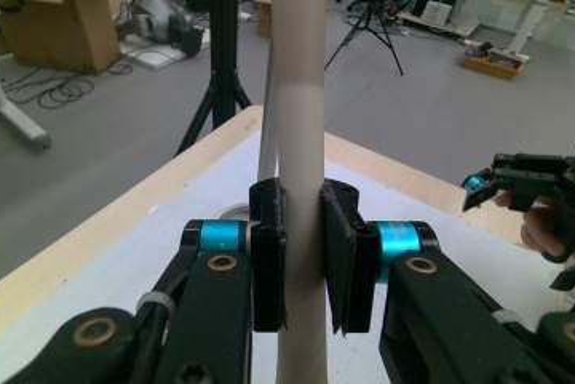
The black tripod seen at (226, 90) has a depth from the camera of 142 cm.
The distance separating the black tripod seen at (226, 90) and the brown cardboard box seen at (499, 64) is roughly 233 cm.
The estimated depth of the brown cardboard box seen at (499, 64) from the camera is 260 cm.
